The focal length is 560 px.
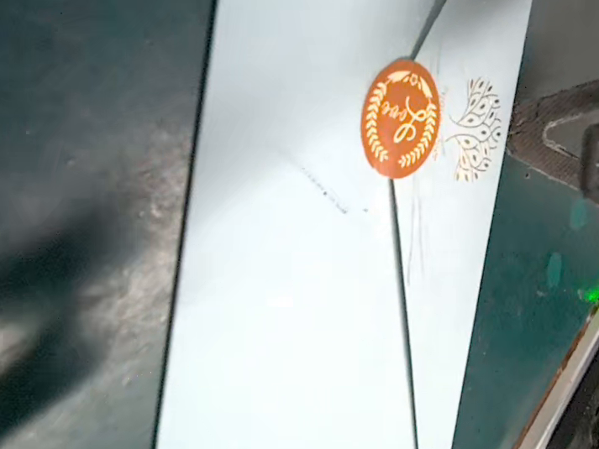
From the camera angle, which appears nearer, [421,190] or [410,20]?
[410,20]

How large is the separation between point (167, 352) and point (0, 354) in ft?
0.097

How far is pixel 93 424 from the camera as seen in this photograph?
0.123 m

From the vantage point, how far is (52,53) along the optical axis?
0.331 feet

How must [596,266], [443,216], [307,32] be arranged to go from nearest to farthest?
[307,32]
[443,216]
[596,266]

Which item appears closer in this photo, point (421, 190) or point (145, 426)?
point (145, 426)

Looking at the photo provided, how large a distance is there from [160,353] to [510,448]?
0.191 meters

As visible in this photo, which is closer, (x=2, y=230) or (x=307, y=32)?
(x=2, y=230)

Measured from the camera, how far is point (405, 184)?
162 mm

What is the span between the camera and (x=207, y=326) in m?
0.133

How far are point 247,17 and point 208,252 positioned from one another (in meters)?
0.047

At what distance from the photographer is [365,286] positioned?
0.162 metres

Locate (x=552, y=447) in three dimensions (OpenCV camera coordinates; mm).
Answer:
(130, 108, 279)

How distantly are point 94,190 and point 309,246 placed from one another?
52 millimetres

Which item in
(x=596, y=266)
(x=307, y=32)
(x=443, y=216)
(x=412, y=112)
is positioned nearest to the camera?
(x=307, y=32)

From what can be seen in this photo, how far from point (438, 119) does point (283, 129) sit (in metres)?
0.056

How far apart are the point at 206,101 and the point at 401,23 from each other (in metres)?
0.058

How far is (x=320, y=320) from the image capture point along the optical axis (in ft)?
0.507

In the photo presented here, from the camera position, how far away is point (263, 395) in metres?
0.149

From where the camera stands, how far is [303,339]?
15.2 cm

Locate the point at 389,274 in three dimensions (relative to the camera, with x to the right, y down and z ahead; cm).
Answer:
(2.7, 1.4, 16.7)

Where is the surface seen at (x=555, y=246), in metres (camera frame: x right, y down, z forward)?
(0.113, 0.009, 0.234)

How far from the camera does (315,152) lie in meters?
0.139
